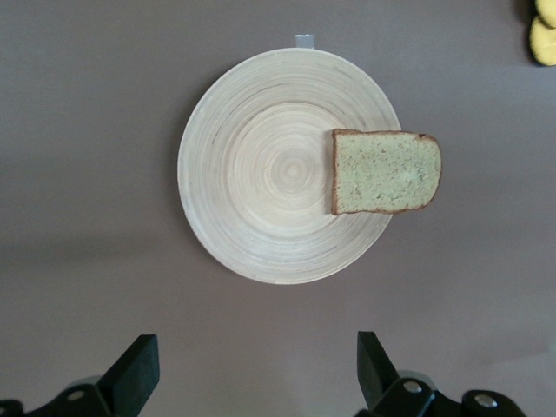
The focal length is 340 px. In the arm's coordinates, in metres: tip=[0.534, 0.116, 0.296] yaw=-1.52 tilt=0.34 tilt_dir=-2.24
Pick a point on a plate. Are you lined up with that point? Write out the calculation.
Plate: at (255, 155)
Where the gripper would land: (213, 196)
Gap right in the picture ≈ 0.058 m
Gap up in the picture ≈ 0.045 m
Picture right, in the arm's axes = (cos(yaw), sin(yaw)) = (cos(-1.52), sin(-1.52)) = (0.051, -0.999)
Picture up, in the arm's axes = (-sin(yaw), cos(yaw)) = (0.999, 0.051)
Move = gap right × picture right + gap up × picture up = 0.058 × (0.051, -0.999) + 0.045 × (0.999, 0.051) = (0.048, -0.056) m
New position = tip + move = (0.534, 0.116) + (0.048, -0.056) = (0.582, 0.060) m
Length of the move = √(0.048² + (-0.056)²) = 0.074 m
Lined up (within 0.02 m)? 0.074 ≥ 0.02, so no
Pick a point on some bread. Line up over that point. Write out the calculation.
Bread: at (387, 171)
Where the gripper would land: (213, 196)
Gap right in the picture ≈ 0.225 m
Gap up in the picture ≈ 0.021 m
Picture right, in the arm's axes = (cos(yaw), sin(yaw)) = (cos(-1.52), sin(-1.52)) = (0.051, -0.999)
Picture up, in the arm's axes = (-sin(yaw), cos(yaw)) = (0.999, 0.051)
Move = gap right × picture right + gap up × picture up = 0.225 × (0.051, -0.999) + 0.021 × (0.999, 0.051) = (0.032, -0.224) m
New position = tip + move = (0.534, 0.116) + (0.032, -0.224) = (0.566, -0.108) m
Length of the move = √(0.032² + (-0.224)²) = 0.226 m
Lined up before the move (within 0.02 m)? 0.226 ≥ 0.02, so no
